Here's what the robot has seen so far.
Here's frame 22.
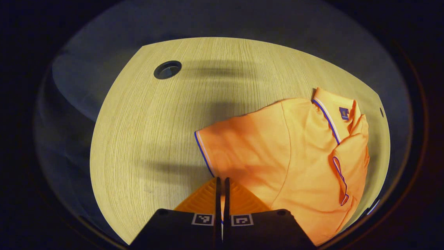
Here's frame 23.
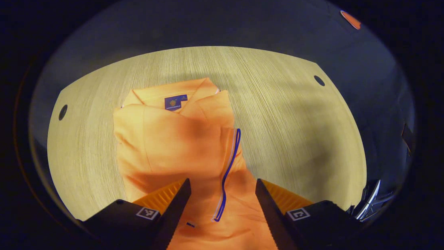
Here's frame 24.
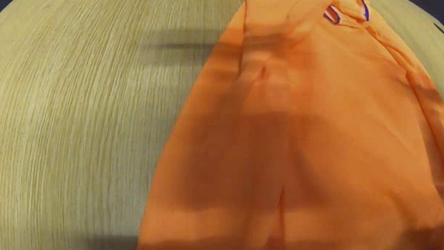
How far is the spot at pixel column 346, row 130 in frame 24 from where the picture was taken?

16 centimetres.

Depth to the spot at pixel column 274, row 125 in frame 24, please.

15 centimetres.

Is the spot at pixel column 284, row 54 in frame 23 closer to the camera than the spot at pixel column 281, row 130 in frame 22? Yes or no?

No.

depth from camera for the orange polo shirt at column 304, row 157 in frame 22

16 centimetres.

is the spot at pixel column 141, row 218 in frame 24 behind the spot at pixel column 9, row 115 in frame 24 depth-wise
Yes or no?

No.

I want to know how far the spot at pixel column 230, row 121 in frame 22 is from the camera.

17 centimetres.

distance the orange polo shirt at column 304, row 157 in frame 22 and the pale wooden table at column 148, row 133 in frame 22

24 centimetres.

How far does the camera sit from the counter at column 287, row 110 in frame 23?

23 centimetres.

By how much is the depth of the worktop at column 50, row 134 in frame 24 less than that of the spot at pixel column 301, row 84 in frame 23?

14 centimetres.

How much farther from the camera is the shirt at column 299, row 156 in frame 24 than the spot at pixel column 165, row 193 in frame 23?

5 centimetres.

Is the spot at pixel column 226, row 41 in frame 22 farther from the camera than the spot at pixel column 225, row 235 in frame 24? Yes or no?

Yes.

